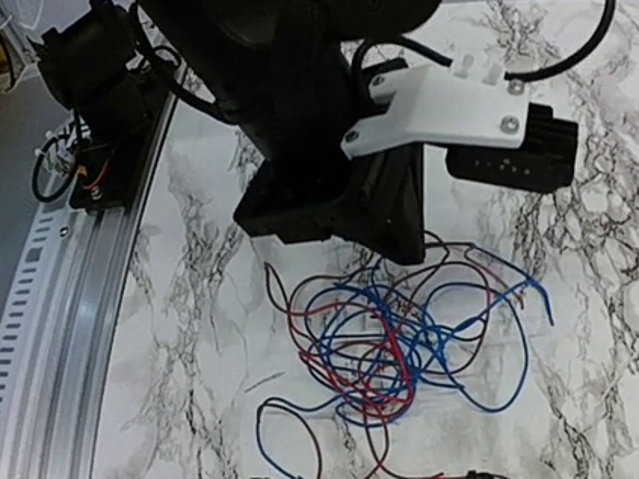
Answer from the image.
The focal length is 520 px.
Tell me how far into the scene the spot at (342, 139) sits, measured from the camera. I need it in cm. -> approximately 21.4cm
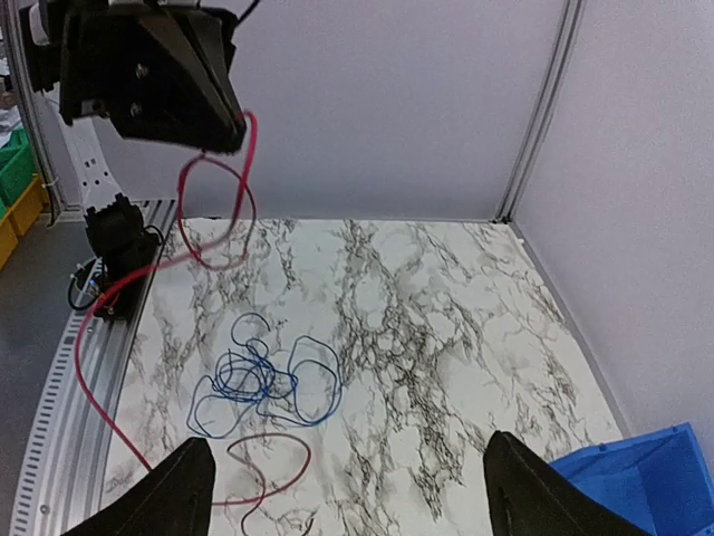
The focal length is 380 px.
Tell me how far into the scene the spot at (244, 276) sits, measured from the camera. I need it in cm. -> approximately 61.0cm
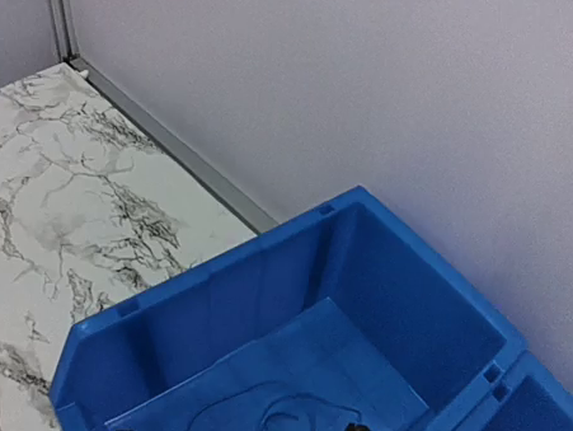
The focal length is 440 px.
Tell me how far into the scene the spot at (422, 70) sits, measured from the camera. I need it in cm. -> approximately 24.1cm
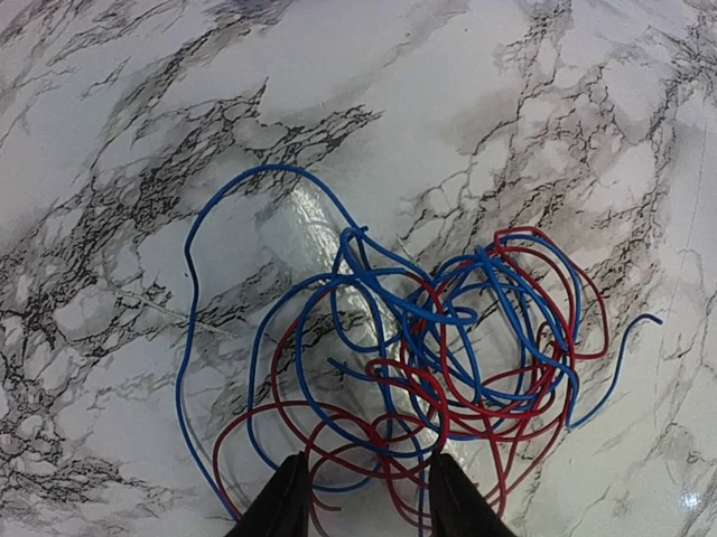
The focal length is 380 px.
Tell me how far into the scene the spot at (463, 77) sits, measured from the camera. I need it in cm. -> approximately 16.7cm
